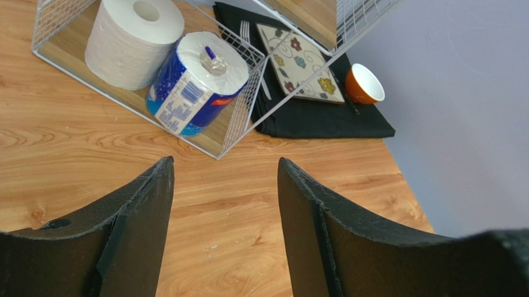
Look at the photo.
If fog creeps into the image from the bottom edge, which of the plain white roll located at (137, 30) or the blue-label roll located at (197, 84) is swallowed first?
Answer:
the blue-label roll
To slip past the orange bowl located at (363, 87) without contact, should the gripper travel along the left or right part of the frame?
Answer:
left
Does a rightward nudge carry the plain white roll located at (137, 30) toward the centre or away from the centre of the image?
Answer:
toward the centre
